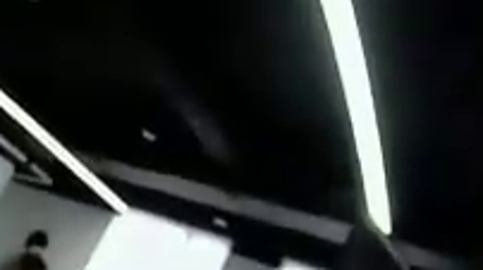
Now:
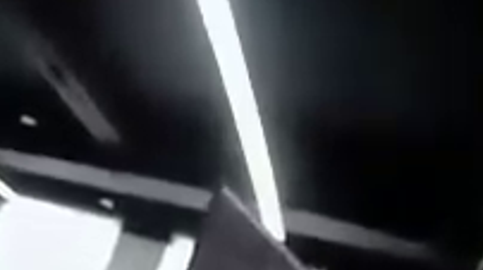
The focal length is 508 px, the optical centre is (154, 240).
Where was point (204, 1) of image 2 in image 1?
[334, 26]
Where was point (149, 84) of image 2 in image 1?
[271, 107]
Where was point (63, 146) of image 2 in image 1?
[179, 163]
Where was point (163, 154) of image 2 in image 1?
[280, 177]
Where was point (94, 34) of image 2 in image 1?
[219, 54]
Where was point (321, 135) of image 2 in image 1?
[437, 166]
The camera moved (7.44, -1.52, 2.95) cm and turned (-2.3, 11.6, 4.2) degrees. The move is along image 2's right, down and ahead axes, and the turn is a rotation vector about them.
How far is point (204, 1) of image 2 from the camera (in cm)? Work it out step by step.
In image 1: (334, 26)
Lens distortion: too large to triangulate
Depth by eye ≈ 171.6 cm
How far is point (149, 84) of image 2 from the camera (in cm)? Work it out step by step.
In image 1: (271, 107)
Lens distortion: too large to triangulate
Depth by eye ≈ 302.5 cm
